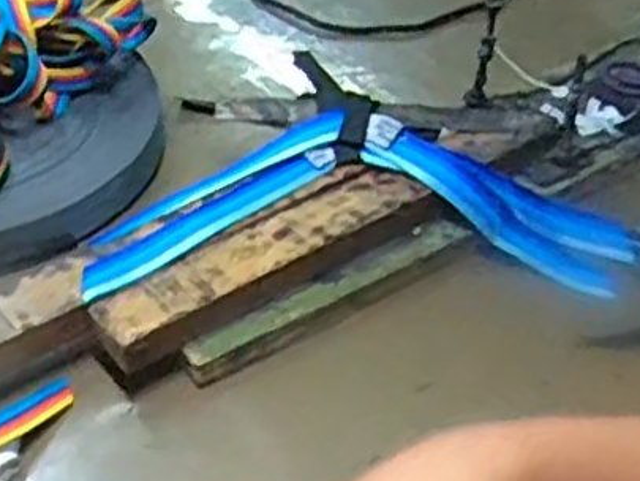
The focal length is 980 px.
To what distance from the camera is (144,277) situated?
1.714 ft

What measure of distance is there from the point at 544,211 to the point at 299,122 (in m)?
0.164

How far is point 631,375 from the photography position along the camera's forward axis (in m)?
0.553

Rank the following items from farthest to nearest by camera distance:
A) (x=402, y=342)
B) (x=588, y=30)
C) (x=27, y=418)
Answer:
1. (x=588, y=30)
2. (x=402, y=342)
3. (x=27, y=418)

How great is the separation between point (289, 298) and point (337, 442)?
9.5 centimetres

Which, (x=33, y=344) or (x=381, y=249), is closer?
(x=33, y=344)

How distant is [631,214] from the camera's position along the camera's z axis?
640mm

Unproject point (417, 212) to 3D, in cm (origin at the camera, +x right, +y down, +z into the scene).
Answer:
(5.8, -1.6, 59.1)

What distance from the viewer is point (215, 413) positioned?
19.81 inches

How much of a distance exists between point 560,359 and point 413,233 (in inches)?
4.43

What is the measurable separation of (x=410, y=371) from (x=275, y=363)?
73mm

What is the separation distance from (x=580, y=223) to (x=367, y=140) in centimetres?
14.5

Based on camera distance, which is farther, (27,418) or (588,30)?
(588,30)

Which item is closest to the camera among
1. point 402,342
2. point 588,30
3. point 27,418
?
point 27,418

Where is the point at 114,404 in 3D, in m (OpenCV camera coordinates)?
(-0.109, 0.087, 0.510)

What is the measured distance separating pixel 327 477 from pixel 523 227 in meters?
0.220

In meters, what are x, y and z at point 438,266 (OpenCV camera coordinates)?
(0.070, 0.016, 0.583)

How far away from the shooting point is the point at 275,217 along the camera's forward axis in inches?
21.93

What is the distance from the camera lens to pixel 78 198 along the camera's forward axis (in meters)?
0.603

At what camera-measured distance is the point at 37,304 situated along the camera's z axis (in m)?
0.509

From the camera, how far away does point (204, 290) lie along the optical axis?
1.704 ft

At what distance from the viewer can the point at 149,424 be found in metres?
0.501

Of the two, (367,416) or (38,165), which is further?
(38,165)
